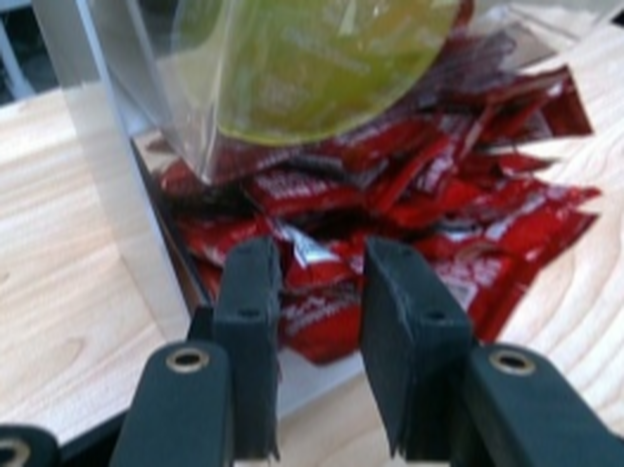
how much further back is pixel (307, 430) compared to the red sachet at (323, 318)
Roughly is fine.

Around 3 inches

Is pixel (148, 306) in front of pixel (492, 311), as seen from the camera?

No

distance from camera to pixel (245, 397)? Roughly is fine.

Around 3 inches

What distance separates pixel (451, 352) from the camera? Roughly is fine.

Around 3 inches

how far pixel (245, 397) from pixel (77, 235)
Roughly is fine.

Around 9 inches

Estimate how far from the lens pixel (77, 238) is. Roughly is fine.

Around 11 inches

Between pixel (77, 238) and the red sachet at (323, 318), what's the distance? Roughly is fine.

Around 8 inches

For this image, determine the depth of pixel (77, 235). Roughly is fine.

Around 11 inches

